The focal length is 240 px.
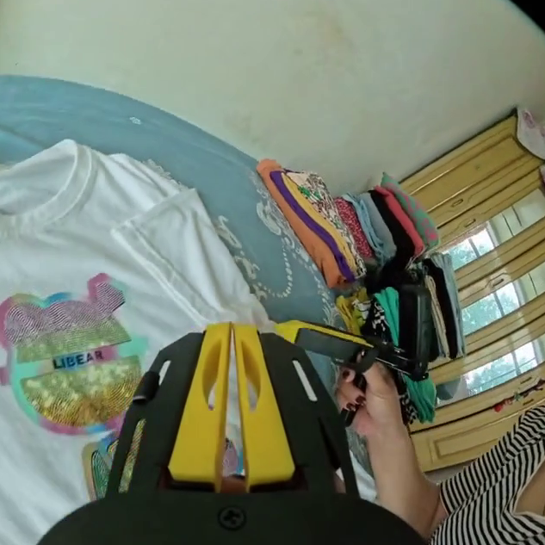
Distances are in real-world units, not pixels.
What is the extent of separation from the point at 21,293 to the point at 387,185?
5.781 feet

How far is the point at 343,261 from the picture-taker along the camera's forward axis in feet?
2.826

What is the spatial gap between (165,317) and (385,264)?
1374mm

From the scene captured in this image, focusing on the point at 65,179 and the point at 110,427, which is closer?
the point at 110,427

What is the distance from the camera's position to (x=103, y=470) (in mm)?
140

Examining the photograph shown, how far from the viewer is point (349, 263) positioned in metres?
0.861

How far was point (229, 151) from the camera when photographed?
2.977ft

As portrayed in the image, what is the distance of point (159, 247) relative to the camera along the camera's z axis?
0.364 meters

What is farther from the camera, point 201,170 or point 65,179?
point 201,170

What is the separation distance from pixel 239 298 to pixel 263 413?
0.375 metres

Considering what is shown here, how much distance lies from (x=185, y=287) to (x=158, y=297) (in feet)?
0.166

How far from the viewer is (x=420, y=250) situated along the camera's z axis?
1.378 meters

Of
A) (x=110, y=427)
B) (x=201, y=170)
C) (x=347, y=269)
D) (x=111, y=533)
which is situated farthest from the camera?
(x=347, y=269)

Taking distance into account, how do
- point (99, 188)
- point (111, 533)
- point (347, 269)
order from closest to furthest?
1. point (111, 533)
2. point (99, 188)
3. point (347, 269)

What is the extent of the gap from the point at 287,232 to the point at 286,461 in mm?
847

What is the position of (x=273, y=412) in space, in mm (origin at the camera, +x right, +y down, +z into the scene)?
(1, 45, 70)

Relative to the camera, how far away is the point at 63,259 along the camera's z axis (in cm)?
23.6

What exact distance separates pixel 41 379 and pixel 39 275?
0.127 meters

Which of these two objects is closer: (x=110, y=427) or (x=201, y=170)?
(x=110, y=427)

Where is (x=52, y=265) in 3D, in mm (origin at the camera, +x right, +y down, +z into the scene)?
(-266, -27, 220)

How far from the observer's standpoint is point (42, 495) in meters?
0.081

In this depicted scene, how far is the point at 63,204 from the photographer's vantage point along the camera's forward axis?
0.881 feet

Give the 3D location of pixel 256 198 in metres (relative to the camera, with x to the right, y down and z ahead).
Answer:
(-0.050, -0.253, 0.819)
